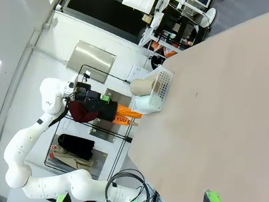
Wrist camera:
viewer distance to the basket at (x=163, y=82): 3.7ft.
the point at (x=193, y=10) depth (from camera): 10.8ft.
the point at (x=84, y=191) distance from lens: 3.4ft.
